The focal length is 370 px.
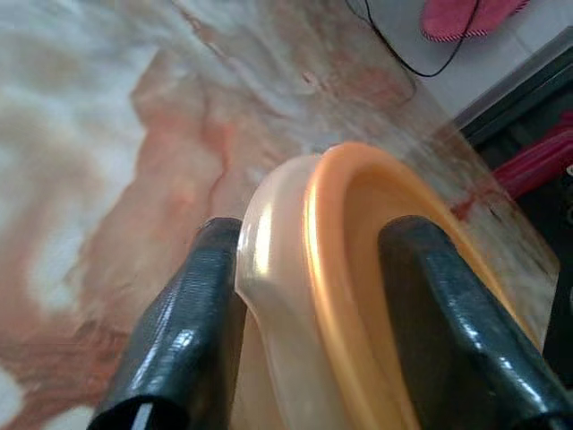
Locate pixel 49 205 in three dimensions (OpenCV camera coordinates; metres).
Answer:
(-0.078, -0.003, 0.118)

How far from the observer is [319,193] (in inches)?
3.22

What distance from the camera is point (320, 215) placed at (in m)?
0.076

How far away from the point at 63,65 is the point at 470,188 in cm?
47.0

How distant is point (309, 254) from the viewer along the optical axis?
0.230 ft

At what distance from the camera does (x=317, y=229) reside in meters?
0.073

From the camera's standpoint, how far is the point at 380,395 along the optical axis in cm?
6.3

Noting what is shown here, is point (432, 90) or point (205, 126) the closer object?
point (205, 126)

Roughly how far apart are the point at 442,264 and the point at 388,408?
0.029 meters

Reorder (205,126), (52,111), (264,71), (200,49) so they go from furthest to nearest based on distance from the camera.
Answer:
(264,71)
(200,49)
(205,126)
(52,111)

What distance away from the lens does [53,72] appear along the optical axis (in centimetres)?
14.9

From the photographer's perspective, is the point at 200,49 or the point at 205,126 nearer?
the point at 205,126

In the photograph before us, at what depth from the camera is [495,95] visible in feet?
2.480

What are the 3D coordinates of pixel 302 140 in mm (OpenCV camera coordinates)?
(10, -53, 254)

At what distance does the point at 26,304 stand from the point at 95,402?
33mm

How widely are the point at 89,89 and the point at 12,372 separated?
0.118m

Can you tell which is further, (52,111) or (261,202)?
(52,111)

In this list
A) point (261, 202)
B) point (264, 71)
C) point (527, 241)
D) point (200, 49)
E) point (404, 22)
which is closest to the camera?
point (261, 202)

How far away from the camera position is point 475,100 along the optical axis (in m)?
0.742

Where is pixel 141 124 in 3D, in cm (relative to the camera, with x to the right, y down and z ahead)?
(-6.7, -4.2, 16.4)

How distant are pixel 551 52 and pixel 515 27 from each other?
0.308 ft

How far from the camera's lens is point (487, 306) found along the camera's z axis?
6.3 centimetres

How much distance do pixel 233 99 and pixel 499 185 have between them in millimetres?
554
